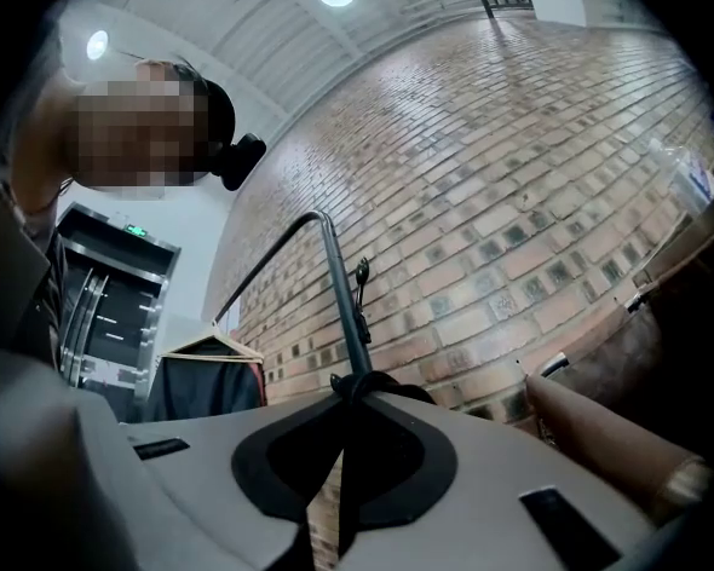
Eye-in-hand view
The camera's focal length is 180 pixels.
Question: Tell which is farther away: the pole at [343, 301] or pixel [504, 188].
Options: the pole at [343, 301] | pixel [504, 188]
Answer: pixel [504, 188]

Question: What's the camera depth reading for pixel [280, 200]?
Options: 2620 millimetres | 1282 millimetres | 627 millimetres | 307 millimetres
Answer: 1282 millimetres

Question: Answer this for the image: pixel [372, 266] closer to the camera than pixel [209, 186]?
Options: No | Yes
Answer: Yes

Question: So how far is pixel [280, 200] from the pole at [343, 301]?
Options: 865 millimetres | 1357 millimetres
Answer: 1357 millimetres

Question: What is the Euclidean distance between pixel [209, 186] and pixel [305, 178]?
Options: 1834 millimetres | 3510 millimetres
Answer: 3510 millimetres

